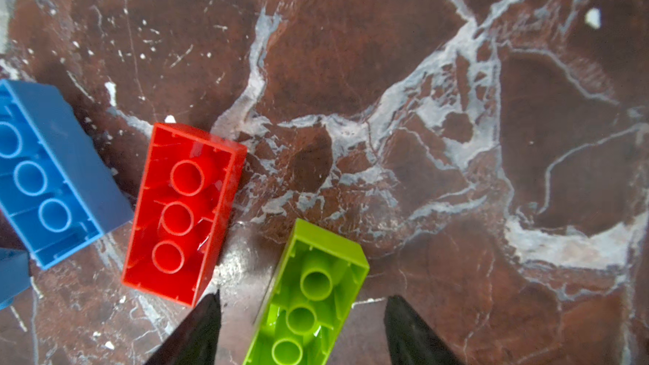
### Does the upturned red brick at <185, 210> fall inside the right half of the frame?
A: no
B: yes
A

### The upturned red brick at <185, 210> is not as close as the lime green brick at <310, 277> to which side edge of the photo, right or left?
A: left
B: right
B

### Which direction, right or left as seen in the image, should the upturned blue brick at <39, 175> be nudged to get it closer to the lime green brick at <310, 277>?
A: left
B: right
B

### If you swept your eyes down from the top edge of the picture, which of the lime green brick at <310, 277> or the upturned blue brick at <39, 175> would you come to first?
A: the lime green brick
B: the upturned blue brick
B

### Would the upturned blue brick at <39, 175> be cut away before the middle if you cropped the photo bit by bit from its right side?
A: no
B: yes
A

